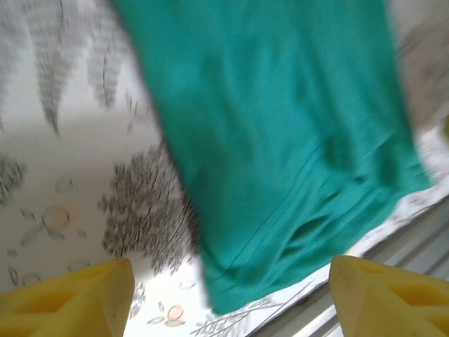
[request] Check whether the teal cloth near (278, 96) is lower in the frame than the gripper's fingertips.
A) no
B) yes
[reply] A) no
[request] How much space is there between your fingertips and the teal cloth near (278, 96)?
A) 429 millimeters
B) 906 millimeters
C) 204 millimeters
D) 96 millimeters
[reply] D) 96 millimeters
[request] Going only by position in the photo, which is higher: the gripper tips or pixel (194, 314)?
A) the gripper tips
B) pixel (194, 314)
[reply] A) the gripper tips
